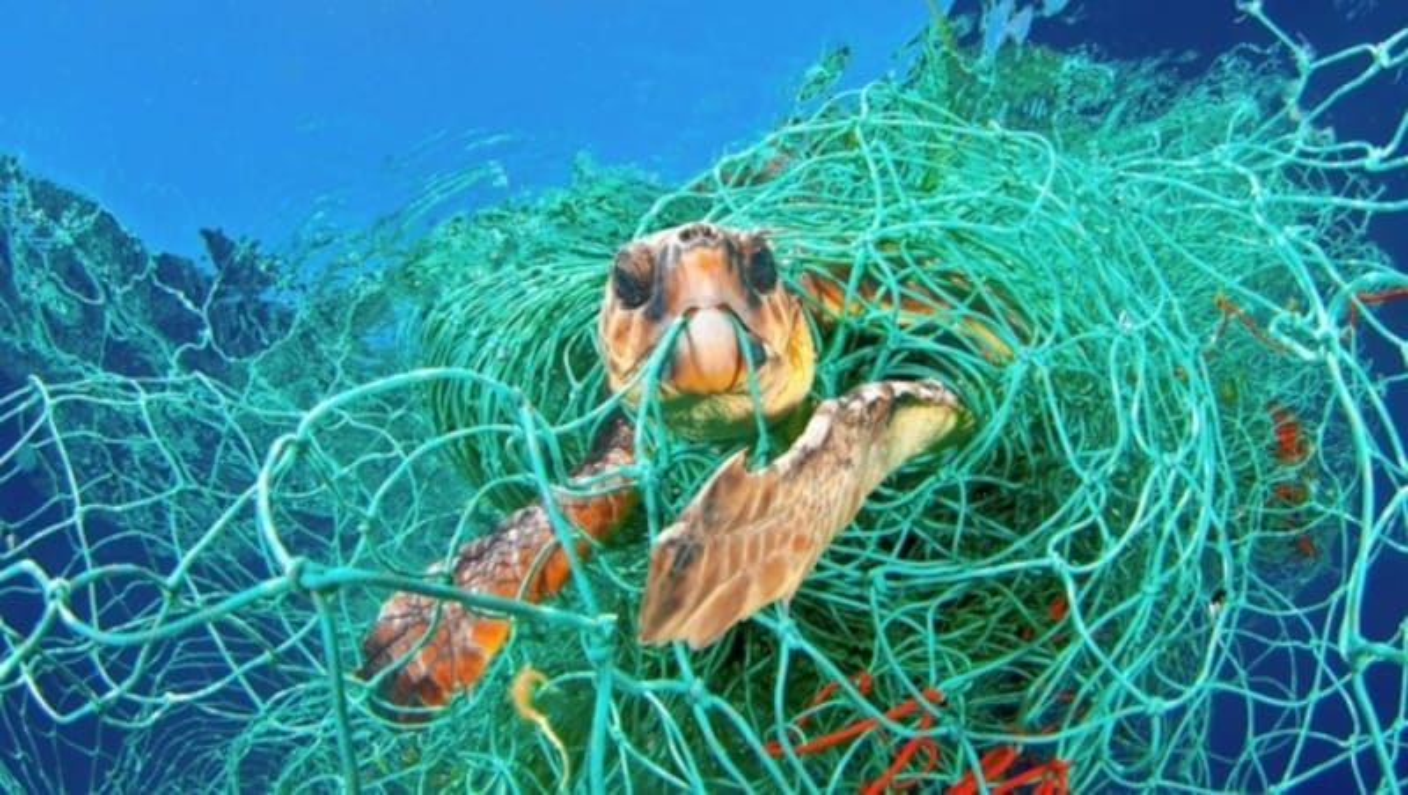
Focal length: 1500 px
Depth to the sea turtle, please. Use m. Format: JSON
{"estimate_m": 1.000}
